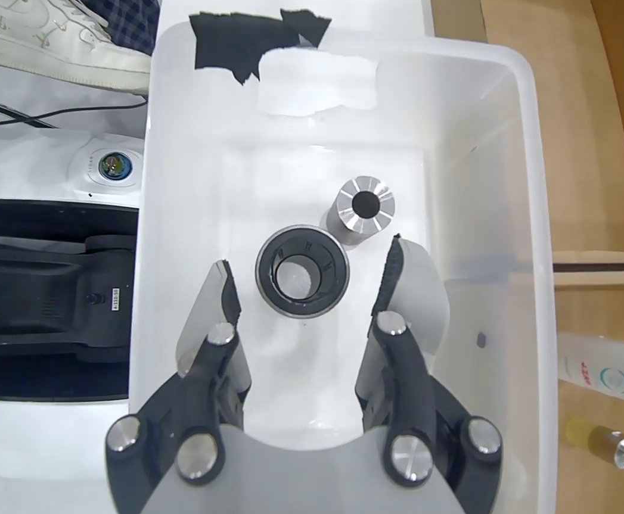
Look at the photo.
> Which is closer to where the photo was taken from, pixel (197, 407) or the silver slotted collet near (362, 208)?
pixel (197, 407)
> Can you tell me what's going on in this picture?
A two-fingered gripper reaches down into a white plastic bin holding two round parts, one a dark ring with a metallic rim and the other a silver cylinder with a slotted top.
> Now determine: pixel (606, 331) or pixel (301, 15), which is farther from the camera?
pixel (606, 331)
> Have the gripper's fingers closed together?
No, the two fingers are spread apart.
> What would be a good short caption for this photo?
Gripper above two cylindrical parts in a bin
